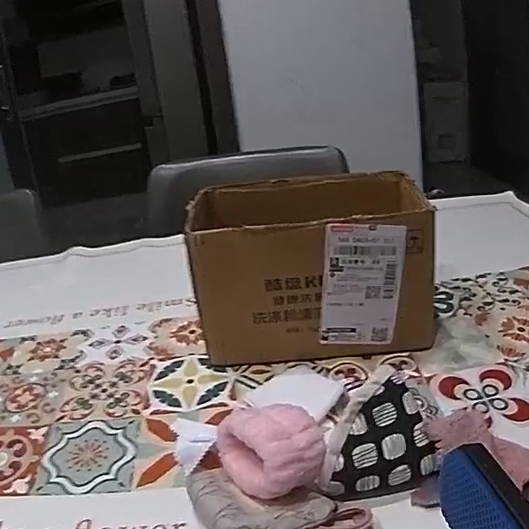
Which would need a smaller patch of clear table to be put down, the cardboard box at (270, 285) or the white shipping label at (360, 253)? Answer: the white shipping label
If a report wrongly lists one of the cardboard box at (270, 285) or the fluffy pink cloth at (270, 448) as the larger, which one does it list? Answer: the fluffy pink cloth
